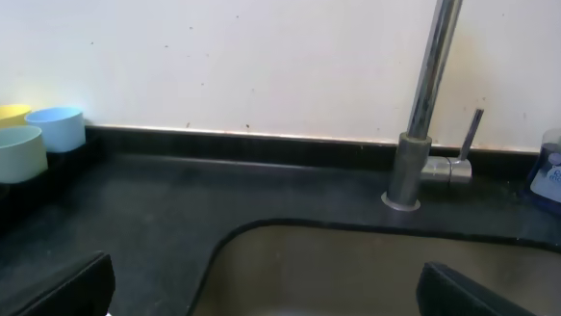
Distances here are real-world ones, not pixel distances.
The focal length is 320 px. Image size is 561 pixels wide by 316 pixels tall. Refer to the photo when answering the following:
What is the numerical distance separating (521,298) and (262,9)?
464mm

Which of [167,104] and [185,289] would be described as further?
[167,104]

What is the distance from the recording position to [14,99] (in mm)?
533

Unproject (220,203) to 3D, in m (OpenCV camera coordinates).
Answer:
(-0.077, 0.059, 0.403)

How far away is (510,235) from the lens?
0.37 meters

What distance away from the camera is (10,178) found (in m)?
0.36

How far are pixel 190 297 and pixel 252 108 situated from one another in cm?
31.3

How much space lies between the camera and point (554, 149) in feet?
1.38

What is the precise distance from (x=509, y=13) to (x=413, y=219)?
30.4cm

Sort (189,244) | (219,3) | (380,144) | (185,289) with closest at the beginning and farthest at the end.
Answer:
1. (185,289)
2. (189,244)
3. (219,3)
4. (380,144)

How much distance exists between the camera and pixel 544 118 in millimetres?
479

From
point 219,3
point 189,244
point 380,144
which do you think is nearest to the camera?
point 189,244

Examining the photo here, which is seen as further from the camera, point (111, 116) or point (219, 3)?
point (111, 116)

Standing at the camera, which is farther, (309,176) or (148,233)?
(309,176)

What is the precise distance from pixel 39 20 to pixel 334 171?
51.5cm

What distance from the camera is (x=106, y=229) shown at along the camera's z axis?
350mm

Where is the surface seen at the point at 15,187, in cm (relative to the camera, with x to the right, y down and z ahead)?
(-31.0, 3.4, 35.4)

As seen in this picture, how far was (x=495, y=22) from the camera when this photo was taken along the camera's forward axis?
43.6 cm

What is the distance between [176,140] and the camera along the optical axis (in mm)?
518

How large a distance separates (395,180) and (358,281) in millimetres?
153

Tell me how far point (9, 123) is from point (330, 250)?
1.591ft

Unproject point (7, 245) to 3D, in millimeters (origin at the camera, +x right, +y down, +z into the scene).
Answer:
(-294, 94, 323)

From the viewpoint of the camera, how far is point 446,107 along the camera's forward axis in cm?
48.4
